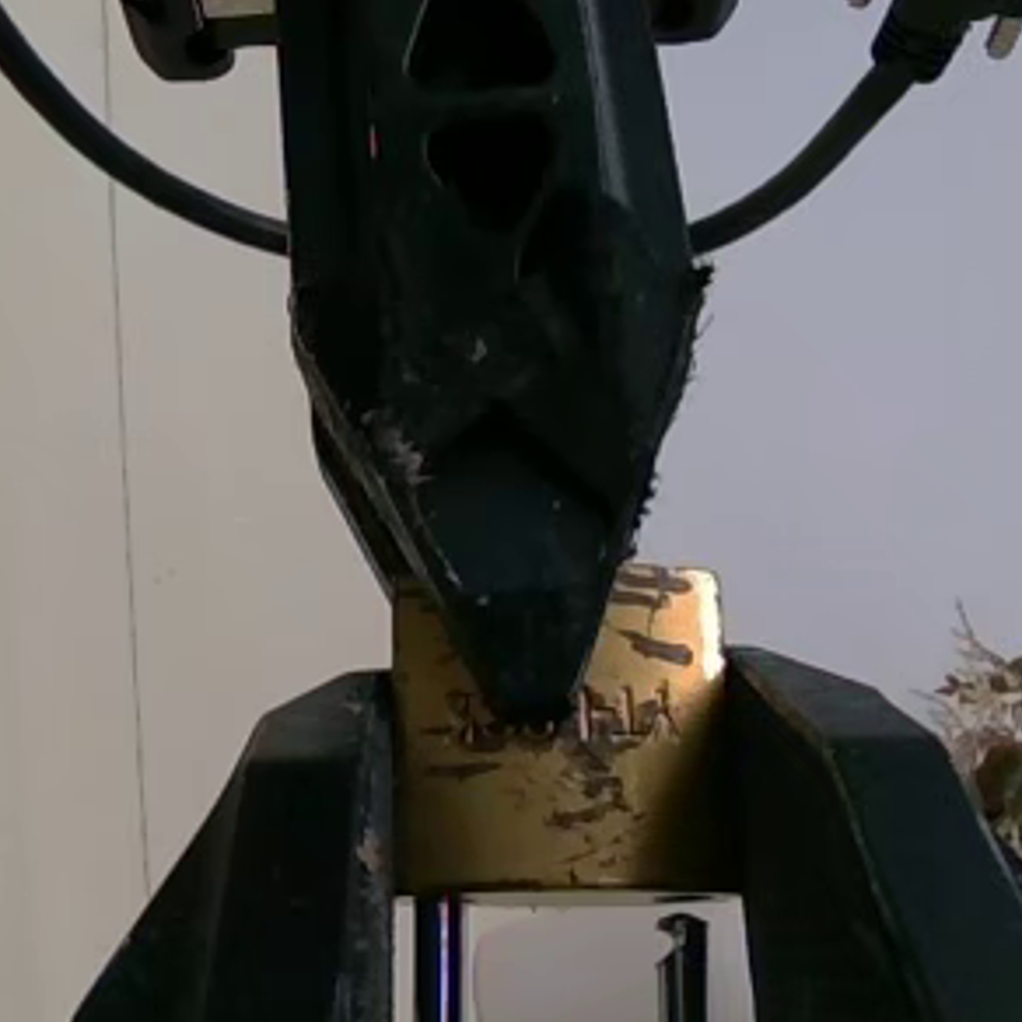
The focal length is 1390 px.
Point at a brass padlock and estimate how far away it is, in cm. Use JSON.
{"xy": [596, 799], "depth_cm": 9.4}
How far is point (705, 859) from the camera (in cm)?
9.3
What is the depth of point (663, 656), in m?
0.097
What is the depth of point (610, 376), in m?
0.095
